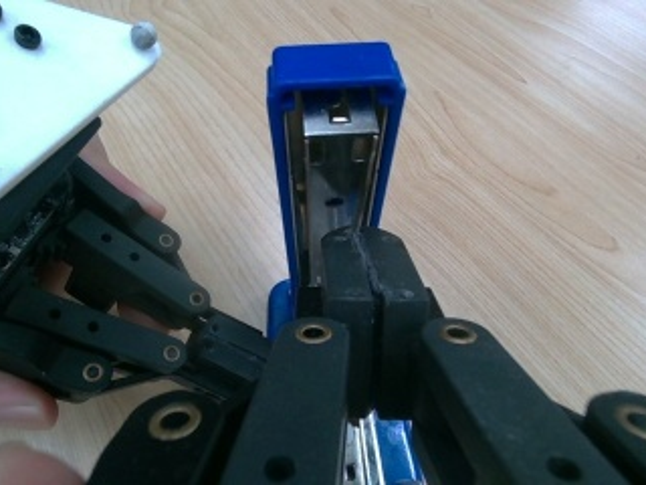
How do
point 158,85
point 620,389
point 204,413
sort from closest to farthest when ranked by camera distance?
point 204,413 → point 620,389 → point 158,85

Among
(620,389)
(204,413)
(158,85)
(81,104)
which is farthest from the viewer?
(158,85)

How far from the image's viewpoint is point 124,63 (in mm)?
93

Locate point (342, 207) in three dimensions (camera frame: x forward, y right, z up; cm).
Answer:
(10.1, 0.4, 0.8)

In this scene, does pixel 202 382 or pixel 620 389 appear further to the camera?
pixel 620 389

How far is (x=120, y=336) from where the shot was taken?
12.4 centimetres

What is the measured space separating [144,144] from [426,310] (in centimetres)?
22.4

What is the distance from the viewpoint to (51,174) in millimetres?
94

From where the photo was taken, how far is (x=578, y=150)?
255 millimetres

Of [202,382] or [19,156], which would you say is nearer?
[19,156]

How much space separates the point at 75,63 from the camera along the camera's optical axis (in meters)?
0.09

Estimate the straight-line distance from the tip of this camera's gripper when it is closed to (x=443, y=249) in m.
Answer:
0.12

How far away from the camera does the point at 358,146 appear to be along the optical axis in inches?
3.39

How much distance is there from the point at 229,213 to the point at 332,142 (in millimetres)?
150

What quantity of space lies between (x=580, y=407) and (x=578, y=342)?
0.093 feet

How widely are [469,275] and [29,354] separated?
0.573 feet

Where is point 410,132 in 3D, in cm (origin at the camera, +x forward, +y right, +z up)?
(26.1, 5.2, 6.6)

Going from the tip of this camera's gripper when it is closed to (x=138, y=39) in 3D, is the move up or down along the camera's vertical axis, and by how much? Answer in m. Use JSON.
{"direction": "up", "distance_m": 0.051}

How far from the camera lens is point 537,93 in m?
0.28

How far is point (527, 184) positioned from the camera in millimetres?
240

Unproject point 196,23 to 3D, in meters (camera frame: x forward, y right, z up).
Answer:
(0.320, -0.092, 0.161)

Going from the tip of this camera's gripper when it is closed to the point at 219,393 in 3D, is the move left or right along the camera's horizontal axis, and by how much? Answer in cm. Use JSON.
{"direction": "left", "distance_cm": 4.3}

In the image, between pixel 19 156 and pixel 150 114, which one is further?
pixel 150 114

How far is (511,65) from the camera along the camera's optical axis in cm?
29.8

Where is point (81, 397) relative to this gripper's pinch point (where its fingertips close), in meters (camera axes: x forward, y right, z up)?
(0.008, -0.075, -0.036)

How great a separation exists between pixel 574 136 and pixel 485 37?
0.11 m

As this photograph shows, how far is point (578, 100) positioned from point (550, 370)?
0.615ft
